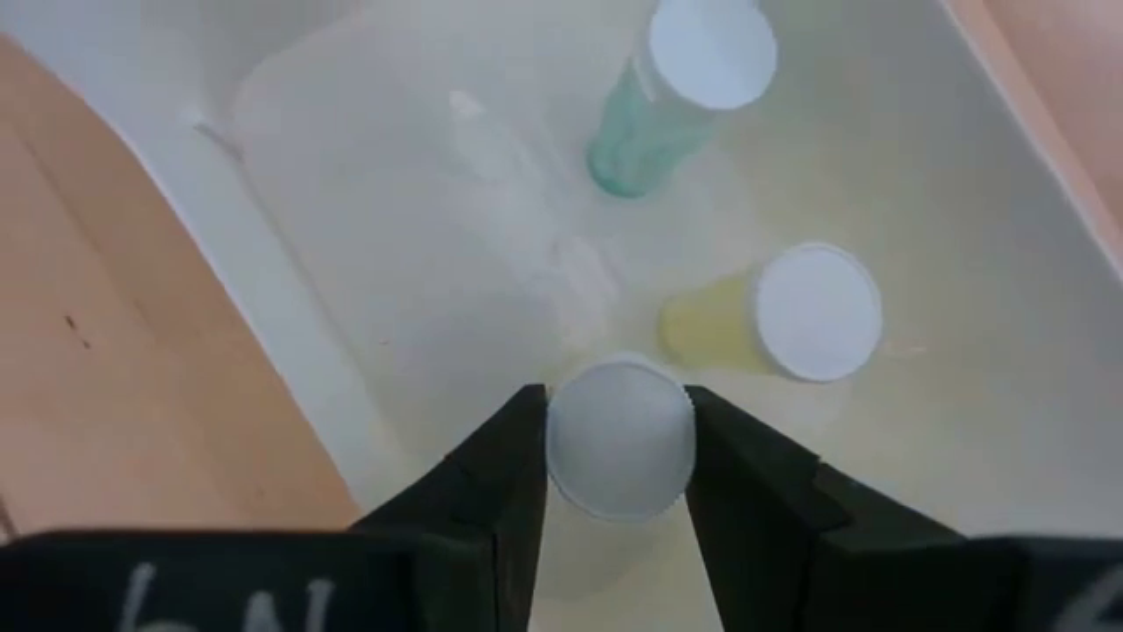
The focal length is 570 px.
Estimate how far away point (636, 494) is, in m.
0.096
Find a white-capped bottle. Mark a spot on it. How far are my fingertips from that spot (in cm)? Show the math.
Where the fingertips would meet: pixel (615, 412), depth ≈ 10.9 cm
White-capped bottle: pixel (616, 438), depth ≈ 9.6 cm
Forward = object depth − fingertip depth = 9.6 − 10.9 = -1.3 cm
Right of the fingertips ≈ -0.1 cm
Down from the fingertips ≈ 0.2 cm
Total distance = √(forward² + right² + down²) = √((-1.3)² + (-0.1)² + 0.2²) = 1.3 cm
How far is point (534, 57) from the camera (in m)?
0.171
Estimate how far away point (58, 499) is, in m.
0.148
